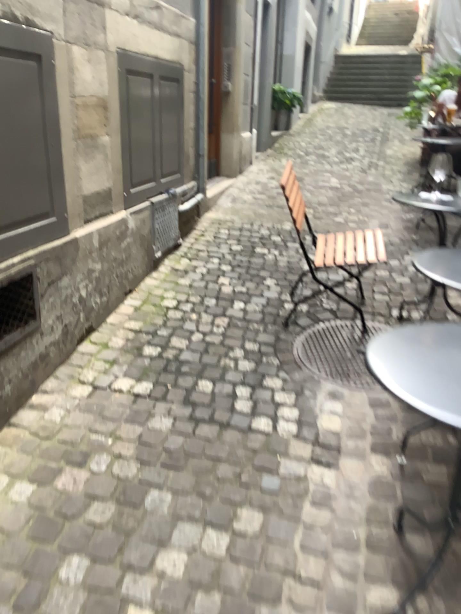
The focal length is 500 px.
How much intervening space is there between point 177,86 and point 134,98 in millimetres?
812

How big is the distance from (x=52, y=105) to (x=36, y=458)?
1.45 meters

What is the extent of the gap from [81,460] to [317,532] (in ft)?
2.97

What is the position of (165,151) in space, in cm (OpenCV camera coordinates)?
(-45, -105, 353)

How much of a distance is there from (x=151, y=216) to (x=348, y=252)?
1.31 metres

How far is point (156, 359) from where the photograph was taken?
102 inches

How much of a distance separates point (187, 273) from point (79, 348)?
1122mm

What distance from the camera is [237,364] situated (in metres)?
2.60

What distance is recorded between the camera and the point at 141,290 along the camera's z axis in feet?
10.6

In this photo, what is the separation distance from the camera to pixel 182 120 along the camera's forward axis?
3.78 m

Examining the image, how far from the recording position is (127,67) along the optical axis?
2.79 meters

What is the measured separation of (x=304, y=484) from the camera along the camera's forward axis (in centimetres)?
188

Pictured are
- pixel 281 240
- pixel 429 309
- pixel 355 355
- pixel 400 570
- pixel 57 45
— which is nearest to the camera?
pixel 400 570

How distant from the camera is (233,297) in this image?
325 cm

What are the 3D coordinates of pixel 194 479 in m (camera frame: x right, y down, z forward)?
(-0.13, 0.67, 1.88)

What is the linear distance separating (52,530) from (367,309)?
230cm

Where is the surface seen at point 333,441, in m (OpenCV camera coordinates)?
(0.44, 0.59, 2.10)

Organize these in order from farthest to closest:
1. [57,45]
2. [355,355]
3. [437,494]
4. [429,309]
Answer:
[429,309] → [355,355] → [57,45] → [437,494]

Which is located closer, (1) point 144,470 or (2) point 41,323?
(1) point 144,470

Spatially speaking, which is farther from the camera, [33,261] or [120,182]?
[120,182]

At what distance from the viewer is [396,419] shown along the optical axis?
7.37 feet

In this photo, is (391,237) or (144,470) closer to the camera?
(144,470)

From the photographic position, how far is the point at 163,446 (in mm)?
2025
